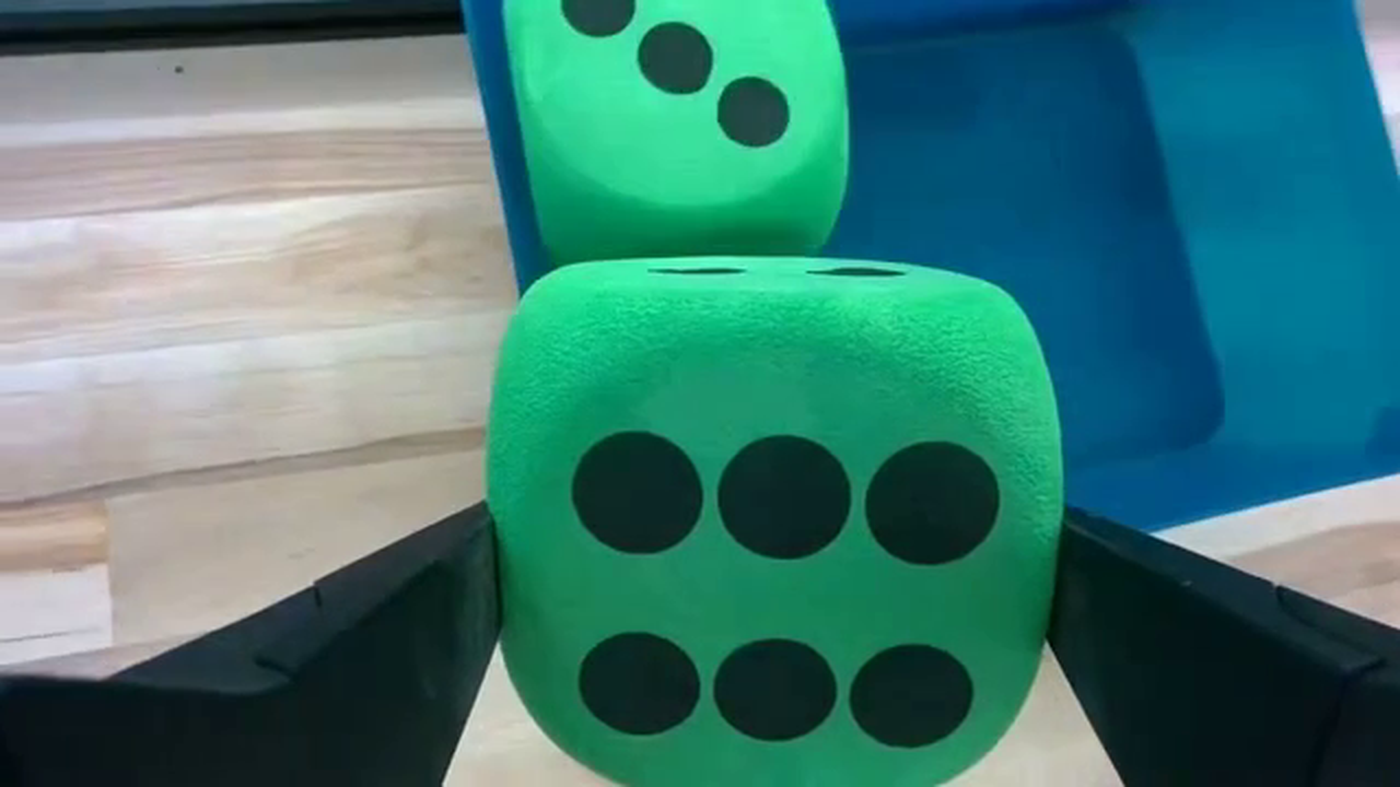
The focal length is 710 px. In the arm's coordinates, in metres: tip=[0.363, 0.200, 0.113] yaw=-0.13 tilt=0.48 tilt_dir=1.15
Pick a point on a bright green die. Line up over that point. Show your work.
Bright green die: pixel (779, 591)
Spot straight below the gripper: (771, 523)
Error right in the image ≈ -0.003 m
Error up in the image ≈ -0.008 m
Image right, in the arm's axes = (cos(yaw), sin(yaw)) = (cos(-0.13), sin(-0.13)) = (0.992, -0.130)
Image up, in the arm's axes = (-sin(yaw), cos(yaw)) = (0.130, 0.992)
Move = error right × image right + error up × image up = -0.003 × (0.992, -0.130) + (-0.008) × (0.130, 0.992) = (-0.004, -0.008) m
New position = tip + move = (0.363, 0.200) + (-0.004, -0.008) = (0.359, 0.192) m
Distance to move = √((-0.004)² + (-0.008)²) = 0.009 m
Lined up to begin with (within 0.02 m)? 0.009 < 0.02, so yes
